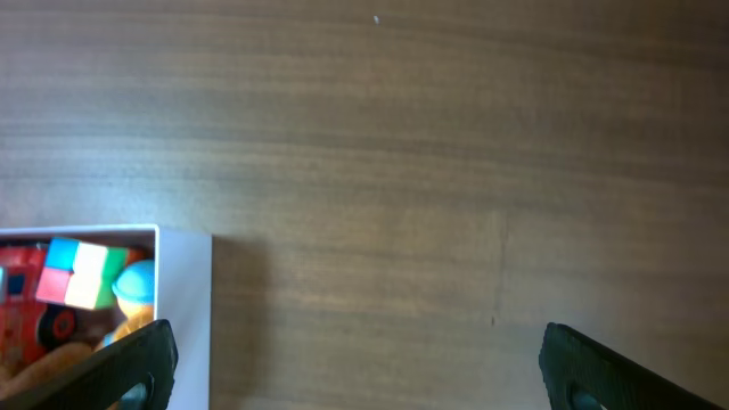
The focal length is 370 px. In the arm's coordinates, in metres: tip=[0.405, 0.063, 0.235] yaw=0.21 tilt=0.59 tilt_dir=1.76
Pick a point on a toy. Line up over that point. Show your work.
Toy: at (84, 265)
Spot straight below the gripper: (359, 286)
Error right in the picture ≈ -0.220 m
Error up in the picture ≈ 0.017 m
Picture right, in the arm's axes = (cos(yaw), sin(yaw)) = (cos(0.21), sin(0.21)) = (0.978, 0.208)
Picture up, in the arm's axes = (-sin(yaw), cos(yaw)) = (-0.208, 0.978)
Move = error right × picture right + error up × picture up = -0.220 × (0.978, 0.208) + 0.017 × (-0.208, 0.978) = (-0.219, -0.029) m
Goal = tip + move = (0.405, 0.063) + (-0.219, -0.029) = (0.186, 0.034) m
Distance to move = √((-0.219)² + (-0.029)²) = 0.221 m
Lined up to begin with (within 0.02 m)? 0.221 ≥ 0.02, so no
